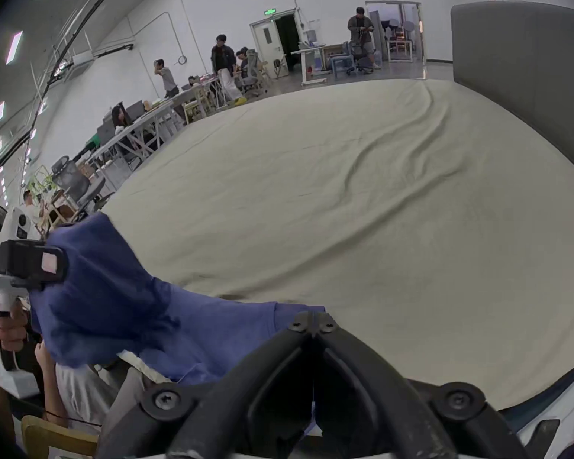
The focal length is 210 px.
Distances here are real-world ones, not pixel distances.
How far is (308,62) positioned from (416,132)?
4294 millimetres

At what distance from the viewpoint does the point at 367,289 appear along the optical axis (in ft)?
0.808

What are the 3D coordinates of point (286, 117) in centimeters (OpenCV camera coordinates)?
(-1.3, -45.8, 78.8)

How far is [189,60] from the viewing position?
523.9 centimetres

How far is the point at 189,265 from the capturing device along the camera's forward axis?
0.376m

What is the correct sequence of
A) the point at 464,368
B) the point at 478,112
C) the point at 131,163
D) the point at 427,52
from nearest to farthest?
the point at 464,368 → the point at 478,112 → the point at 131,163 → the point at 427,52

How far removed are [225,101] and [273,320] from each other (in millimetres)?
5197

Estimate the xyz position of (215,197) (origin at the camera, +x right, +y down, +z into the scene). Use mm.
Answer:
(-180, -77, 507)

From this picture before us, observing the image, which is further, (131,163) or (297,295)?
(131,163)

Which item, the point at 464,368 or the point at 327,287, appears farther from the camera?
the point at 327,287

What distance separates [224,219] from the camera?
435 millimetres

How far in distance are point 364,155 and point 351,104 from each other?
1.398 feet

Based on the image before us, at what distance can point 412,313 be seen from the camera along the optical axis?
205mm

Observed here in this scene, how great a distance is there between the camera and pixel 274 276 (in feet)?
0.994

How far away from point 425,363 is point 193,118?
5.890m

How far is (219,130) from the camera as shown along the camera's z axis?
956 millimetres

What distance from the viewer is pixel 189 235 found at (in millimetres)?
438
